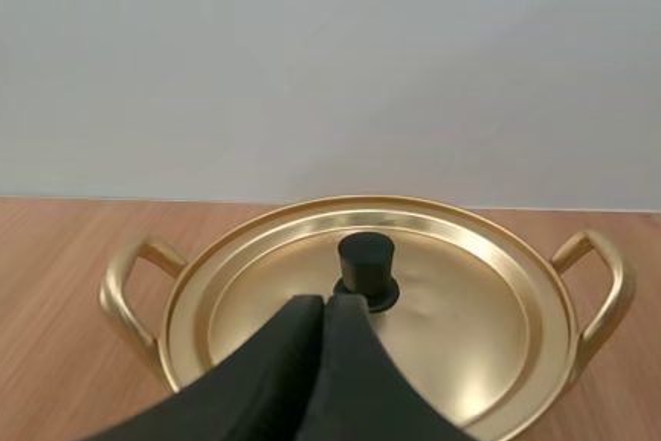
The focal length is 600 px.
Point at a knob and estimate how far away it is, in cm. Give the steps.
Location: (365, 264)
Edge pixels: (341, 272), (391, 272)
Apparent span = 391 - 341 = 50 px
Actual span ≈ 2.0 cm
Distance from the camera = focal length * actual span / apparent span = 600 * 2.0 / 50 = 24.0 cm
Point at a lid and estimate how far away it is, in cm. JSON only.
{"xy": [483, 324], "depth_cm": 24.2}
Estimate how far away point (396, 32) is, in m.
0.387
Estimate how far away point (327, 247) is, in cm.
29.4
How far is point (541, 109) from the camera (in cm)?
41.3
